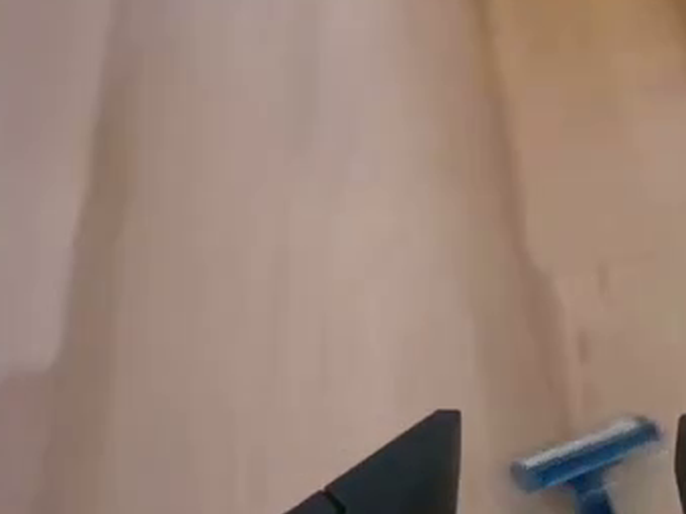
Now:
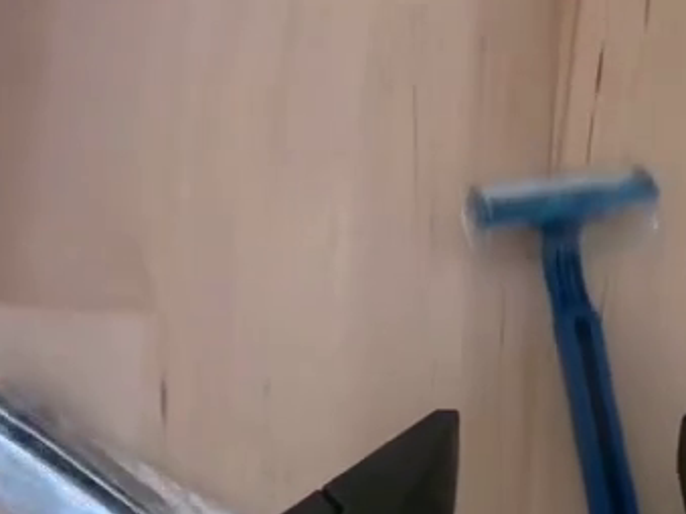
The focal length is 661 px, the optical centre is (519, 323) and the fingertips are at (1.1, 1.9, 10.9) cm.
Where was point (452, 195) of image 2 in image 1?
[489, 471]
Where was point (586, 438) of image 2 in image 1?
out of view
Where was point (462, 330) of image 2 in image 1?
out of view
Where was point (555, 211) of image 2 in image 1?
[586, 466]
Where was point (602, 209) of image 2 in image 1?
[619, 456]
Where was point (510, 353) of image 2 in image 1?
out of view
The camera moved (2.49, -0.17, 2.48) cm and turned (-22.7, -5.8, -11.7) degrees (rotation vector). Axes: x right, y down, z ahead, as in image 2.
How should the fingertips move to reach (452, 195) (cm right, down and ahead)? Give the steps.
In image 1: (489, 471)
Lens distortion: small
Corrected for the turn = (489, 471) rotated by (22.7, 5.8, 11.7) degrees = (554, 205)
Shift in x = 554 - 452 = 102 px
Pixels from centre = 554 - 519 = 35 px
Depth = (focal length * move right - pixels from centre * move ahead) / shift = (661 * 2.49 - 35 * 2.48) / 102 = (1645.89 - 86.8) / 102 = 1559.09 / 102 = 15.3 cm
Right of the camera = (x - centre x) * depth / focal length = (452 - 519) * 15.3 / 661 = -1.6 cm
Down from the camera = (y - centre y) * depth / focal length = (195 - 323) * 15.3 / 661 = -3.0 cm
From the fingertips = (right, down, depth) - fingertips = (-1.6, -3.0, 15.3) - (1.1, 1.9, 10.9) = (-2.7, -4.9, 4.4) cm
Between the fingers? no
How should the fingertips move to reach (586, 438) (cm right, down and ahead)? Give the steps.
In image 1: out of view, so can't triangulate
Depth: about 14.7 cm
Right of the camera = (x - centre x) * depth / focal length = (586 - 519) * 14.7 / 661 = 1.5 cm
Down from the camera = (y - centre y) * depth / focal length = (438 - 323) * 14.7 / 661 = 2.6 cm
From the fingertips = (right, down, depth) - fingertips = (1.5, 2.6, 14.7) - (1.1, 1.9, 10.9) = (0.4, 0.7, 3.8) cm
Between the fingers? no
